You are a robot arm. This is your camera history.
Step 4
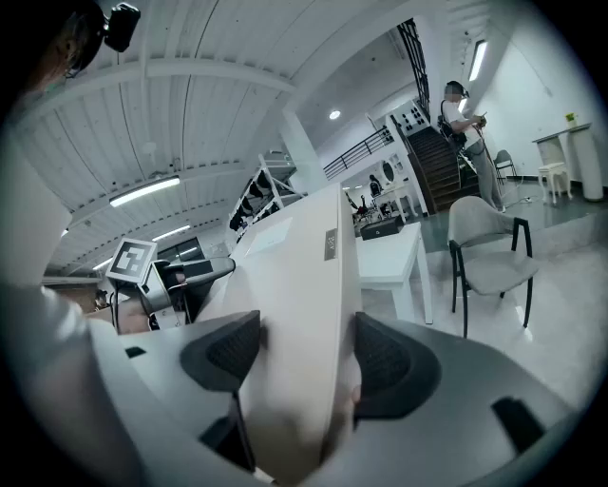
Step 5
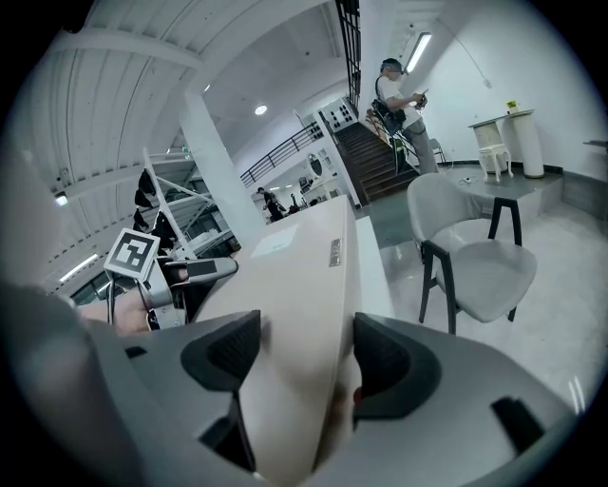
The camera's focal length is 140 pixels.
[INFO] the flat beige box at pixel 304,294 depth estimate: 0.3 ft
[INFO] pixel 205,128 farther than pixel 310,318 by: 3.1 ft
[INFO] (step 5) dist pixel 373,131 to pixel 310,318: 19.3 ft
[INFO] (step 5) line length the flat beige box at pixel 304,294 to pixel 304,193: 11.6 ft
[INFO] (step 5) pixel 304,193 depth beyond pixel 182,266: 10.6 ft
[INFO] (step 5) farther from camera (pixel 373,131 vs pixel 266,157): pixel 266,157
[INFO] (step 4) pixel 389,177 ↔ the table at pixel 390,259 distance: 11.9 ft
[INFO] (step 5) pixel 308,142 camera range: 19.5 ft
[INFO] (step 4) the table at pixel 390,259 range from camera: 1.7 ft
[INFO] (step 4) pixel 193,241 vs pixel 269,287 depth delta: 15.8 ft
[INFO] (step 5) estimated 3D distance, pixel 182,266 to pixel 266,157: 25.7 ft
